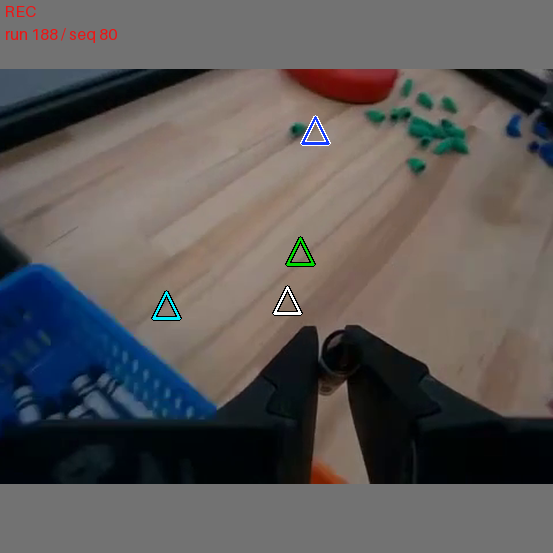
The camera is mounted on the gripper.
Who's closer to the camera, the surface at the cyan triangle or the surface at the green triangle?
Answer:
surface at the cyan triangle
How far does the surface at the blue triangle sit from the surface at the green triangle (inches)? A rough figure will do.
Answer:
6
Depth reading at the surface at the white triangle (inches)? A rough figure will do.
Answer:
11
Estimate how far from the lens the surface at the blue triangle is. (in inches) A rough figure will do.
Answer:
15
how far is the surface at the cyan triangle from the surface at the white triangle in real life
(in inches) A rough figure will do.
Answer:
3
